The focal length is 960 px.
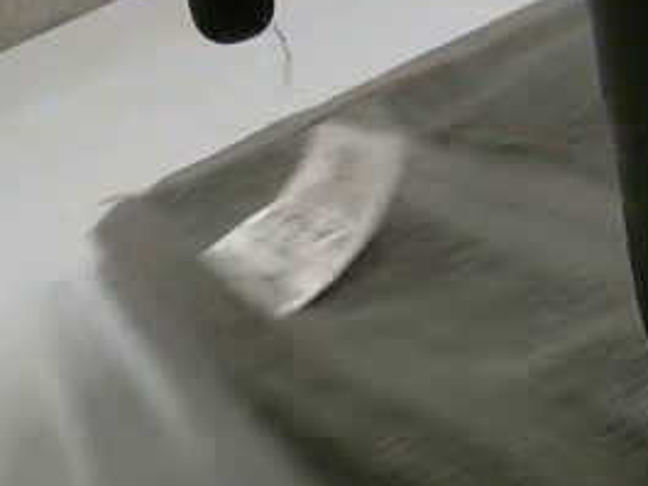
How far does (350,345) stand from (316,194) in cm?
9.5

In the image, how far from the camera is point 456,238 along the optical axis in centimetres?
33.5

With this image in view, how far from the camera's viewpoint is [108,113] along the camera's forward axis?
0.505 metres

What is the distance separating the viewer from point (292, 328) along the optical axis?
0.315 meters

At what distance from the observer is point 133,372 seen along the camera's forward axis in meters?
0.314

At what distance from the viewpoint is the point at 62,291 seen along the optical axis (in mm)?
368

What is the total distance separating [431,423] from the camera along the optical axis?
267 millimetres

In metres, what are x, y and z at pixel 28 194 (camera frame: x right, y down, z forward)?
(-0.142, -0.023, 0.448)

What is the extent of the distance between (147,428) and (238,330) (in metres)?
0.048

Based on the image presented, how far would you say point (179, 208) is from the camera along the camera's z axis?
0.398m

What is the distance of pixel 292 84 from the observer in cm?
47.7

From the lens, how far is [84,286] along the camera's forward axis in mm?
367

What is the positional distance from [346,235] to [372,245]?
0.045 feet

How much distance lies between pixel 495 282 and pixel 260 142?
15.5 centimetres

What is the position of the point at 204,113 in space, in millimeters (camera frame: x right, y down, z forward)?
(-60, -64, 475)

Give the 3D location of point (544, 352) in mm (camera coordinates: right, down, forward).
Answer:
(61, 31, 280)

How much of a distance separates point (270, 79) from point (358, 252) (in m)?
0.177

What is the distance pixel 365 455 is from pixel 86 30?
439 millimetres
